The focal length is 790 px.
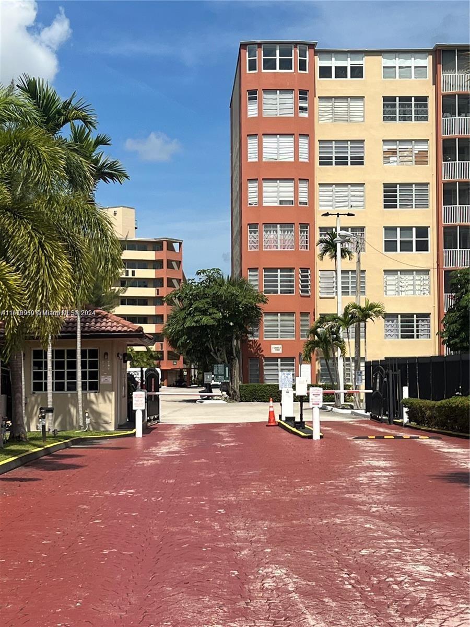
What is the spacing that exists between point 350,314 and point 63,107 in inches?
913

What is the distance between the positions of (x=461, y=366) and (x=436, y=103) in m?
38.0

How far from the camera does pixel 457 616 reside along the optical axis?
5801 mm

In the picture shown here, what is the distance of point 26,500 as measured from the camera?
1143 centimetres

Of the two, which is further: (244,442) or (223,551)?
(244,442)

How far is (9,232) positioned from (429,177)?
47335 mm

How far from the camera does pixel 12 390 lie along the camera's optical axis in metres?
20.0

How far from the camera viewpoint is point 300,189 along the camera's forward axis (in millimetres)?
57844

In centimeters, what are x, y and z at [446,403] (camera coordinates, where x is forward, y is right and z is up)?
(2319, 618, -264)

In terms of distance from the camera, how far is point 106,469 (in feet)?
49.4

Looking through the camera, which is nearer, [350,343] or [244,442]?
[244,442]

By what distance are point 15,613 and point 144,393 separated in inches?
707

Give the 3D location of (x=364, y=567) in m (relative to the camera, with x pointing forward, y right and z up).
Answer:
(7.23, 1.18, -2.32)

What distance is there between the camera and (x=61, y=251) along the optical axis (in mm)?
15773

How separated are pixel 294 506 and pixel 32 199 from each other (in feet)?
38.4

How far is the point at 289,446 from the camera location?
64.5 feet

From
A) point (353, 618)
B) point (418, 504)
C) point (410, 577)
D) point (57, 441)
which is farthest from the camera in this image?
point (57, 441)

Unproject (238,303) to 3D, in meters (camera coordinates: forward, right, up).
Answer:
(55.41, 0.24, 0.71)

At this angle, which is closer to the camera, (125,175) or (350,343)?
(125,175)

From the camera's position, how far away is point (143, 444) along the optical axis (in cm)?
2109

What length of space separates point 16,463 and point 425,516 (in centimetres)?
893

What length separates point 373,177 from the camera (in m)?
58.3

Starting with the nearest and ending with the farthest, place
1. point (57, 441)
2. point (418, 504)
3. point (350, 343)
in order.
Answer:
point (418, 504)
point (57, 441)
point (350, 343)
